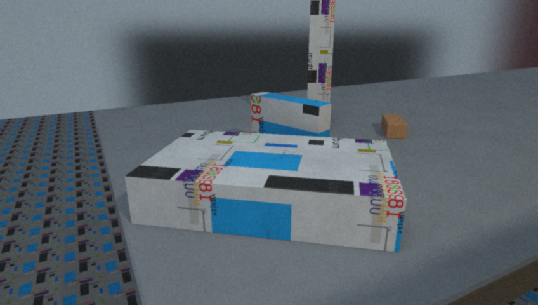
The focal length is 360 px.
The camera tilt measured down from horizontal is 20°.
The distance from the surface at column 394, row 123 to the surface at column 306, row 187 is 0.271 m.
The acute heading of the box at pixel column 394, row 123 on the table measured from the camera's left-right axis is 82°.
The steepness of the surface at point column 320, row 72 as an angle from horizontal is 90°.
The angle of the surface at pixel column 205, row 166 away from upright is 90°.
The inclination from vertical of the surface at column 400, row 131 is 0°.
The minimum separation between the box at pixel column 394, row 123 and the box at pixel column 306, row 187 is 0.140 m.
